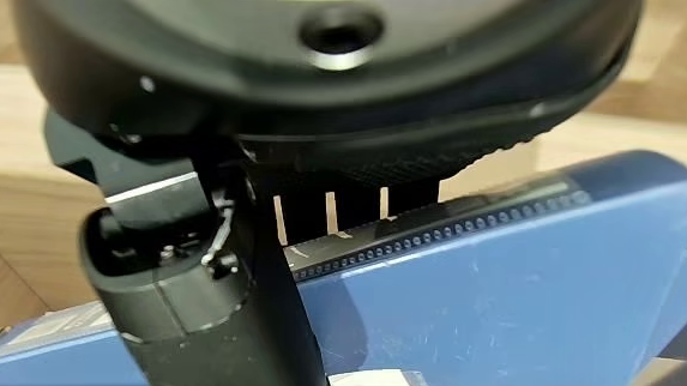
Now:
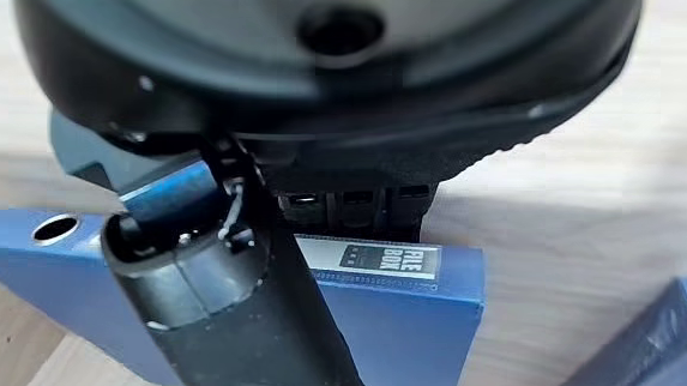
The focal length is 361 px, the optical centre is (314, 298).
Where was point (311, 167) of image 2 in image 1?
on the gripper
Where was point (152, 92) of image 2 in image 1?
on the gripper
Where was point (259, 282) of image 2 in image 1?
moved
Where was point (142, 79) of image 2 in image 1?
on the gripper
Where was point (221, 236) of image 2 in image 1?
moved
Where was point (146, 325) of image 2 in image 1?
on the gripper
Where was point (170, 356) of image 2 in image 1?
on the gripper
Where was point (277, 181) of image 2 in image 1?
on the gripper
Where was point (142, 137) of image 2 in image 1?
on the gripper
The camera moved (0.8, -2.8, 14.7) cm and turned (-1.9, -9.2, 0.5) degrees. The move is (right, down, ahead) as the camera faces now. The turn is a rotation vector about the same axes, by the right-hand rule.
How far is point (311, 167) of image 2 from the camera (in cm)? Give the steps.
In image 1: it moves with the camera, so can't triangulate
Depth by eye ≈ 6.2 cm
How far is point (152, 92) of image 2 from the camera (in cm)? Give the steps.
In image 1: it moves with the camera, so can't triangulate
Depth by eye ≈ 4.6 cm
